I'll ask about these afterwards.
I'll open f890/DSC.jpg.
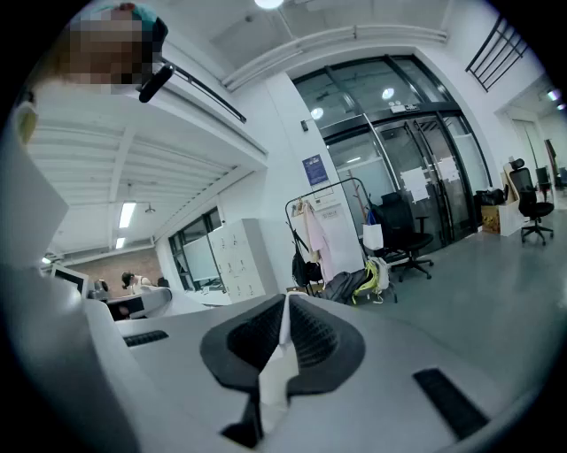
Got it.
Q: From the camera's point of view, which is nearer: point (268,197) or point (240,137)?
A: Point (240,137)
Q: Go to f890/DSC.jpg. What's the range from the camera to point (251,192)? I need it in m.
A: 2.45 m
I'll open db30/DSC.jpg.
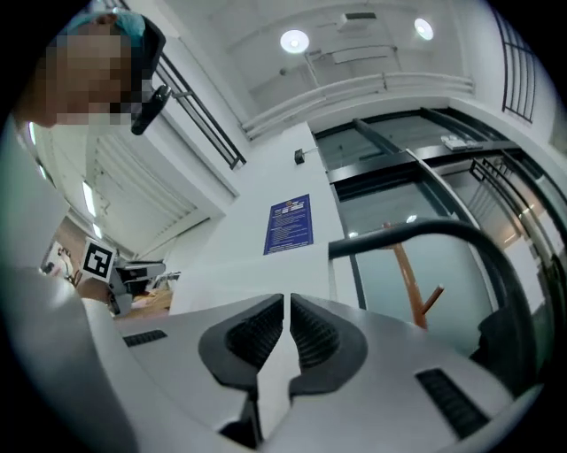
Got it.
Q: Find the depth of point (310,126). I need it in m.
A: 2.35 m
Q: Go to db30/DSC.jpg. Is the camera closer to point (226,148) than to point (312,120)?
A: Yes
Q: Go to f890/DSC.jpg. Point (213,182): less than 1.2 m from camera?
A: No
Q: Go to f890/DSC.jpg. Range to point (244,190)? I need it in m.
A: 2.51 m
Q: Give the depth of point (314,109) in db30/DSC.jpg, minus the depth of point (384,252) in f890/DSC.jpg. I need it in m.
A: 0.76 m
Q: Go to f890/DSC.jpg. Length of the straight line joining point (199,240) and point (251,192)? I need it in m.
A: 2.47 m
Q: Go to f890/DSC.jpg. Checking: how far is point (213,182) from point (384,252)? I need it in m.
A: 3.29 m
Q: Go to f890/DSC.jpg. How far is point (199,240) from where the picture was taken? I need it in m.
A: 3.57 m
